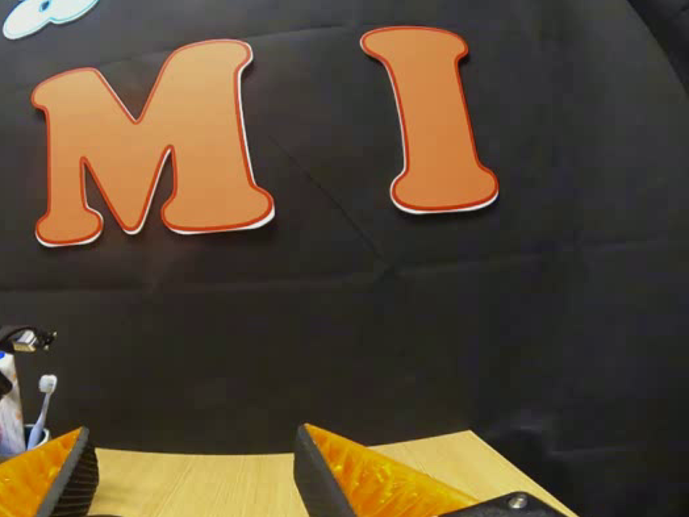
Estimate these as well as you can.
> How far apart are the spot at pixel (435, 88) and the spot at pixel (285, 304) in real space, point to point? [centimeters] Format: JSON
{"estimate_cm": 36.9}
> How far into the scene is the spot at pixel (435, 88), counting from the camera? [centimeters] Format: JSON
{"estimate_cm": 50.5}
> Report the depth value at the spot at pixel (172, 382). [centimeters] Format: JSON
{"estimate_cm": 51.7}
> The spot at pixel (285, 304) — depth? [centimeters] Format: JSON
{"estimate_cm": 51.8}
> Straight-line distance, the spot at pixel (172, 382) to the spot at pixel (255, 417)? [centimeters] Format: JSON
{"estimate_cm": 12.8}
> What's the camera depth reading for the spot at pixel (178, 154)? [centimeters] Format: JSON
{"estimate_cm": 49.5}
